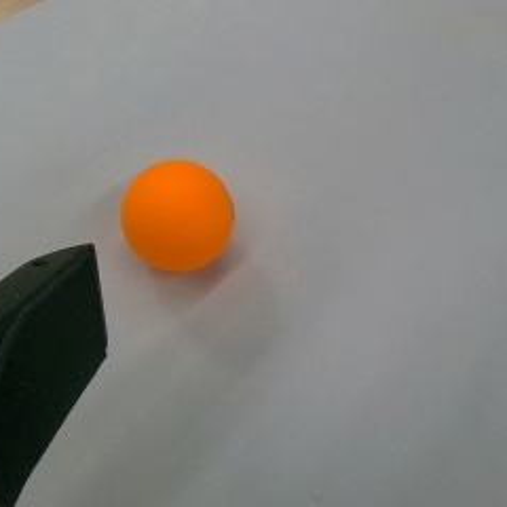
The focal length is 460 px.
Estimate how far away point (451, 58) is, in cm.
26.4
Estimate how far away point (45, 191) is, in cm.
18.8
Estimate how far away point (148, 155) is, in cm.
20.4
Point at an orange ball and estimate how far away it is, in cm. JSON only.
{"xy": [176, 216], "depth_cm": 15.6}
